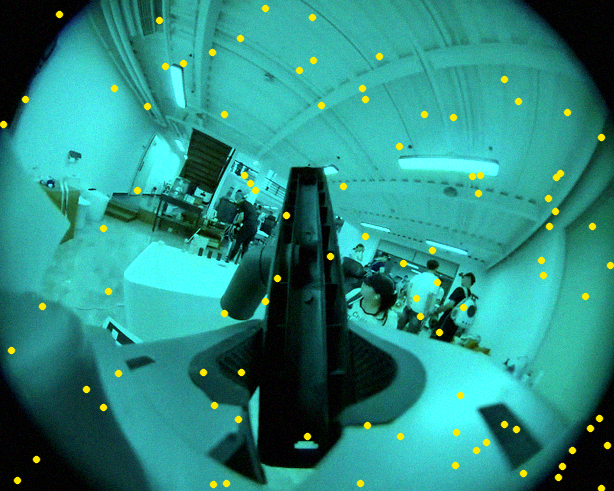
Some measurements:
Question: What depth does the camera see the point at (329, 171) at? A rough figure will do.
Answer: Roughly 2.6m

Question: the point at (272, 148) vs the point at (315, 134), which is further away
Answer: The point at (272, 148)

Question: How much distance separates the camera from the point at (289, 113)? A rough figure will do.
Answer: Roughly 1.8m

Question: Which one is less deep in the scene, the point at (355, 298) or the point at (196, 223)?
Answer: The point at (355, 298)

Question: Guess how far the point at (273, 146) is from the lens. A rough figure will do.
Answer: Roughly 2.7m

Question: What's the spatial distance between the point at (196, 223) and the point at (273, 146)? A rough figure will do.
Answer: Roughly 2.6m

